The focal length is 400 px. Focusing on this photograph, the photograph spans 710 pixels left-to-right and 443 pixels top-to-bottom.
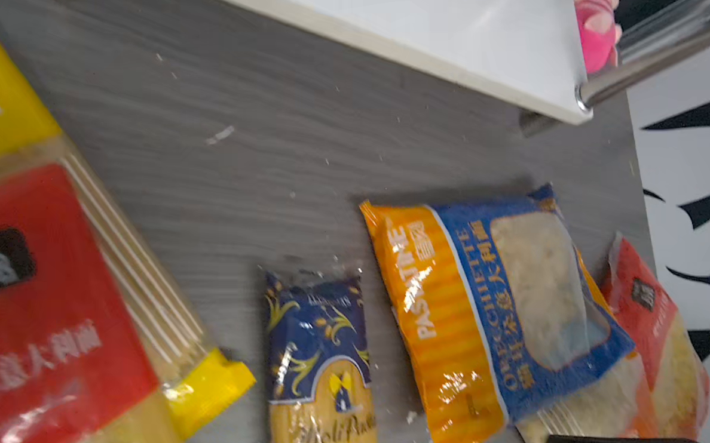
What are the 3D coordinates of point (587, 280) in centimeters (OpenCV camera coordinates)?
(23.7, 5.9, 42.5)

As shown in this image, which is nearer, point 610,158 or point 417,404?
point 417,404

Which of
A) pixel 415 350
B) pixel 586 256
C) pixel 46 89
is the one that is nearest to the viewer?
pixel 46 89

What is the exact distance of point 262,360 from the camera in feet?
0.82

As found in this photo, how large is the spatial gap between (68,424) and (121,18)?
21.9cm

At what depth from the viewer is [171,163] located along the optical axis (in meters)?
0.24

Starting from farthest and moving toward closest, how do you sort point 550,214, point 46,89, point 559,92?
1. point 559,92
2. point 550,214
3. point 46,89

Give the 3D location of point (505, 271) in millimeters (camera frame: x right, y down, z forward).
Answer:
(120, 39, 328)

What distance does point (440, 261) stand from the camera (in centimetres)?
30.1

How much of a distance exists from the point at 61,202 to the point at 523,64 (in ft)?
1.25

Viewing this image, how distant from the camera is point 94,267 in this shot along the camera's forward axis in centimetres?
16.9

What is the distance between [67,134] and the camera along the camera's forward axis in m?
0.21

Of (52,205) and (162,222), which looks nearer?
(52,205)

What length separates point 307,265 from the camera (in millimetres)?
284

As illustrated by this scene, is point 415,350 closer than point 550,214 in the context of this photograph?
Yes

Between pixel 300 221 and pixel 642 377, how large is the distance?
1.270ft

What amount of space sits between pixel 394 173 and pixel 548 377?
19.8 cm

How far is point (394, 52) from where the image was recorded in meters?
0.30

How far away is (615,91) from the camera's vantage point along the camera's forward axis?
1.397 feet

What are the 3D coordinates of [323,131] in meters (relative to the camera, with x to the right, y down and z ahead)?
(-0.026, -0.065, 0.321)

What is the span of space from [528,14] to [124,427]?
458 millimetres

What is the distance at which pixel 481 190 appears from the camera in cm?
42.5

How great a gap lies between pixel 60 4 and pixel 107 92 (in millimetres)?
51
